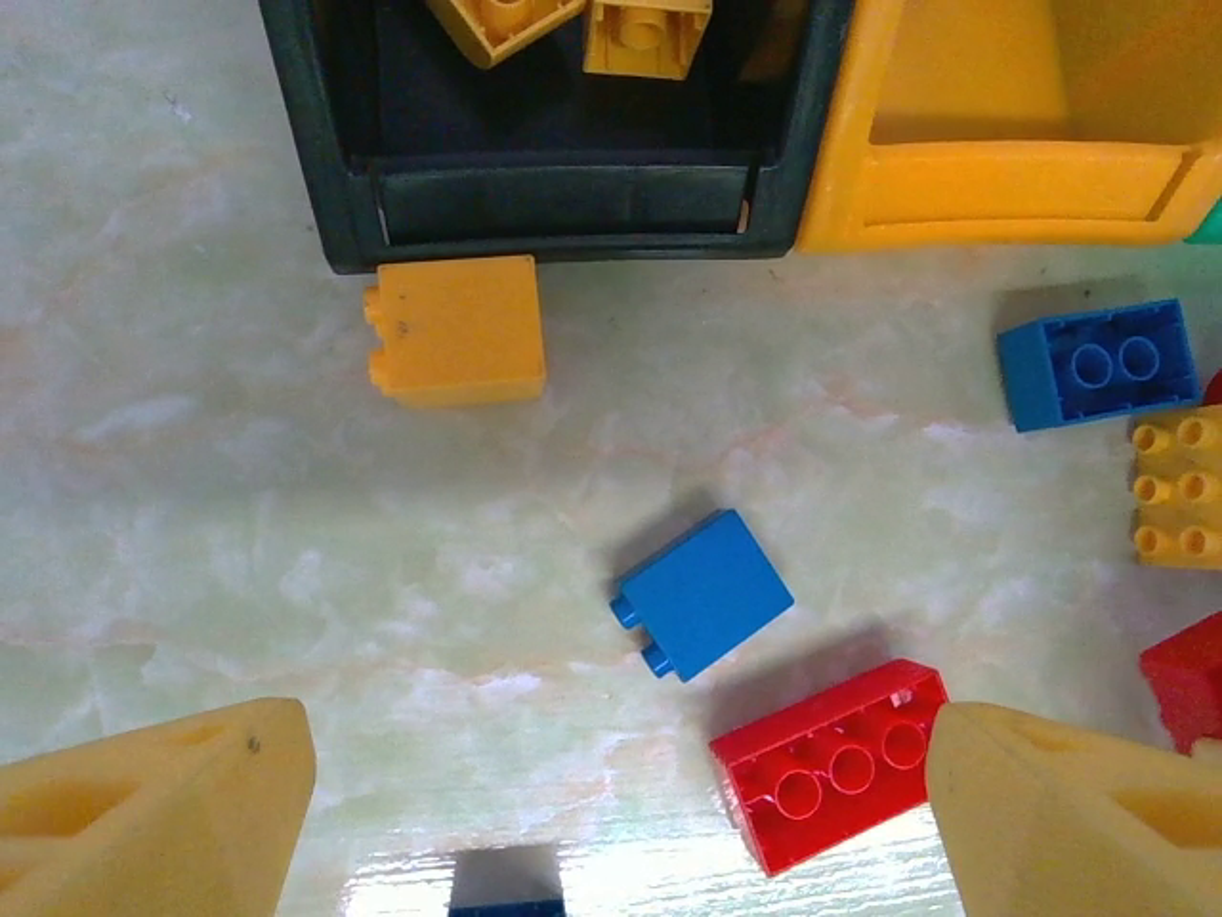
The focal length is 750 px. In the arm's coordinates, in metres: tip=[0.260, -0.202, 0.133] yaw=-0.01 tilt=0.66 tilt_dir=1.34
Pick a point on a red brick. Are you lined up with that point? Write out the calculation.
Red brick: pixel (831, 761)
Where the gripper would land if it went straight down: (551, 615)
Error right in the image ≈ 0.072 m
Error up in the image ≈ -0.036 m
Image right, in the arm's axes = (cos(yaw), sin(yaw)) = (cos(-0.01), sin(-0.01)) = (1.000, -0.010)
Image up, in the arm's axes = (-sin(yaw), cos(yaw)) = (0.010, 1.000)
Move = error right × image right + error up × image up = 0.072 × (1.000, -0.010) + (-0.036) × (0.010, 1.000) = (0.072, -0.037) m
Target = tip + move = (0.260, -0.202) + (0.072, -0.037) = (0.332, -0.239) m
Length of the move = √(0.072² + (-0.037)²) = 0.081 m
Lined up (within 0.02 m)? 0.081 ≥ 0.02, so no
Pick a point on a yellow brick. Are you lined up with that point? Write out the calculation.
Yellow brick: pixel (453, 331)
Where the gripper would land if it went straight down: (551, 615)
Error right in the image ≈ -0.029 m
Error up in the image ≈ 0.071 m
Image right, in the arm's axes = (cos(yaw), sin(yaw)) = (cos(-0.01), sin(-0.01)) = (1.000, -0.010)
Image up, in the arm's axes = (-sin(yaw), cos(yaw)) = (0.010, 1.000)
Move = error right × image right + error up × image up = -0.029 × (1.000, -0.010) + 0.071 × (0.010, 1.000) = (-0.028, 0.071) m
Target = tip + move = (0.260, -0.202) + (-0.028, 0.071) = (0.232, -0.131) m
Length of the move = √((-0.028)² + 0.071²) = 0.076 m
Lined up (within 0.02 m)? 0.076 ≥ 0.02, so no
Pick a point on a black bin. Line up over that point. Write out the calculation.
Black bin: pixel (554, 199)
Where the gripper would land if it went straight down: (551, 615)
Error right in the image ≈ -0.005 m
Error up in the image ≈ 0.103 m
Image right, in the arm's axes = (cos(yaw), sin(yaw)) = (cos(-0.01), sin(-0.01)) = (1.000, -0.010)
Image up, in the arm's axes = (-sin(yaw), cos(yaw)) = (0.010, 1.000)
Move = error right × image right + error up × image up = -0.005 × (1.000, -0.010) + 0.103 × (0.010, 1.000) = (-0.004, 0.103) m
Target = tip + move = (0.260, -0.202) + (-0.004, 0.103) = (0.256, -0.099) m
Length of the move = √((-0.004)² + 0.103²) = 0.103 m
Lined up to begin with (within 0.02 m)? 0.103 ≥ 0.02, so no
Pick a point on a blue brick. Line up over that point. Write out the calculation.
Blue brick: pixel (703, 593)
Where the gripper would land if it went straight down: (551, 615)
Error right in the image ≈ 0.040 m
Error up in the image ≈ 0.007 m
Image right, in the arm's axes = (cos(yaw), sin(yaw)) = (cos(-0.01), sin(-0.01)) = (1.000, -0.010)
Image up, in the arm's axes = (-sin(yaw), cos(yaw)) = (0.010, 1.000)
Move = error right × image right + error up × image up = 0.040 × (1.000, -0.010) + 0.007 × (0.010, 1.000) = (0.040, 0.007) m
Target = tip + move = (0.260, -0.202) + (0.040, 0.007) = (0.300, -0.195) m
Length of the move = √(0.040² + 0.007²) = 0.041 m
Lined up to begin with (within 0.02 m)? 0.041 ≥ 0.02, so no
